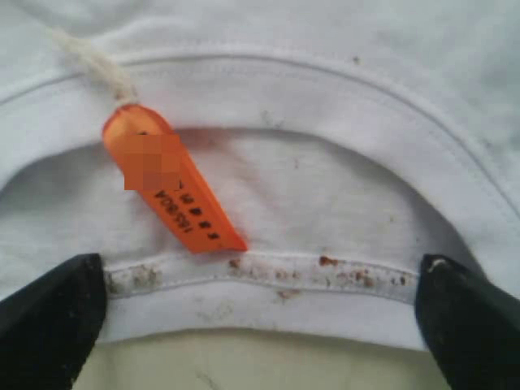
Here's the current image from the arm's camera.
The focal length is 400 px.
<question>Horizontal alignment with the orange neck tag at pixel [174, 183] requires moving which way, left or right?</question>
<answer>left</answer>
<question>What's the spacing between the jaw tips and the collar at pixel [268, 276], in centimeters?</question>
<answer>0.4</answer>
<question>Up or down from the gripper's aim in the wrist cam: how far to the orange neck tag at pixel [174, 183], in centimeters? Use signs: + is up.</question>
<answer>3.4</answer>
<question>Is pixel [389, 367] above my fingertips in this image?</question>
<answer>no</answer>
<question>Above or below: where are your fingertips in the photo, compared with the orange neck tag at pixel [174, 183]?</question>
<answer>below</answer>
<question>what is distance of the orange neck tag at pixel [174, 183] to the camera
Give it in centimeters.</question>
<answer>10.3</answer>
